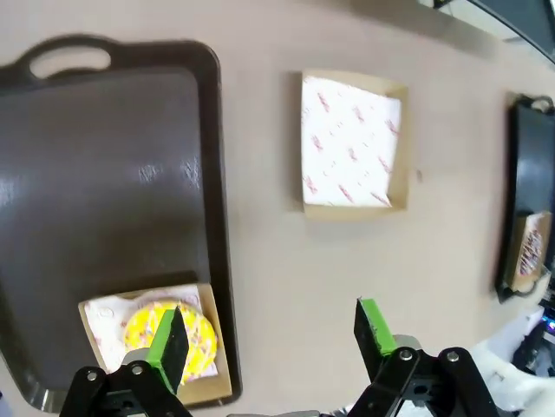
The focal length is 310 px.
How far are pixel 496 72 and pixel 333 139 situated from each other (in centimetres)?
35.1

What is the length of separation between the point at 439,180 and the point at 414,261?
0.378 ft

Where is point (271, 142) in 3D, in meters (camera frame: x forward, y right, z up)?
(0.306, -0.005, 0.069)

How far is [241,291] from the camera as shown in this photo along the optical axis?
328 mm

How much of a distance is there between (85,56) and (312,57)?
0.744 feet

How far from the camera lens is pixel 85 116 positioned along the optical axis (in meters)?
0.242

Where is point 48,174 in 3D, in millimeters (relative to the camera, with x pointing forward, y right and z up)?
(240, -215, 36)

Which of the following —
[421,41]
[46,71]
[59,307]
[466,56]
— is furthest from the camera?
[466,56]

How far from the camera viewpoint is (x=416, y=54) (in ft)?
1.114

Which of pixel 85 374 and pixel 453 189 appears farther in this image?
pixel 453 189

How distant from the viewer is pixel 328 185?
33.3 cm

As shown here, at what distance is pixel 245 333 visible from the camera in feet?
1.115

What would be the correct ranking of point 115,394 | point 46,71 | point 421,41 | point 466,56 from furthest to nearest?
point 466,56
point 421,41
point 46,71
point 115,394

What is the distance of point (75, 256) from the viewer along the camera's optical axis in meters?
0.262

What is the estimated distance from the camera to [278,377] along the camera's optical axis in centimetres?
36.8

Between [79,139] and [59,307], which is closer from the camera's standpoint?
[79,139]

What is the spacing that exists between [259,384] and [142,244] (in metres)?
0.231

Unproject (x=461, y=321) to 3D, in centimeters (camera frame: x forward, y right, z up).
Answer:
(47.5, 33.4, -19.7)

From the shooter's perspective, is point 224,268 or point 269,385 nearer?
point 224,268

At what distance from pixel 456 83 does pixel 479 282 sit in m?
0.339

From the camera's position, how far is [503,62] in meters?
0.400

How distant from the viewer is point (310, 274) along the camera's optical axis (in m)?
0.350

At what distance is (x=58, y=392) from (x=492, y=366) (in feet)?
3.083
